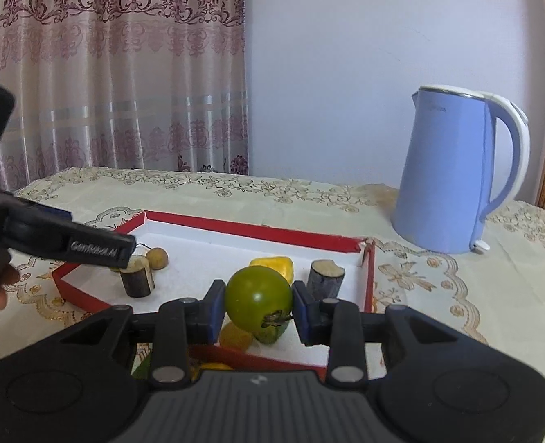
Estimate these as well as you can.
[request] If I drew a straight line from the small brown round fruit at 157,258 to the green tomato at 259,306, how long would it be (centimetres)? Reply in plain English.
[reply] approx 24.8 cm
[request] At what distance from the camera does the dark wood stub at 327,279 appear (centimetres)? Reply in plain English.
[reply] Approximately 28.5 cm.
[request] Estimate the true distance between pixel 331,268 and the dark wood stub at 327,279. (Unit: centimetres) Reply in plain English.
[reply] About 1.7 cm, straight-line.
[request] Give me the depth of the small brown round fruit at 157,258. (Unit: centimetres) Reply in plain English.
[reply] It's 33.4 cm away.
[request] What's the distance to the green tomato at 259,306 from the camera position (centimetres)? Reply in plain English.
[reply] 12.2 cm, roughly.
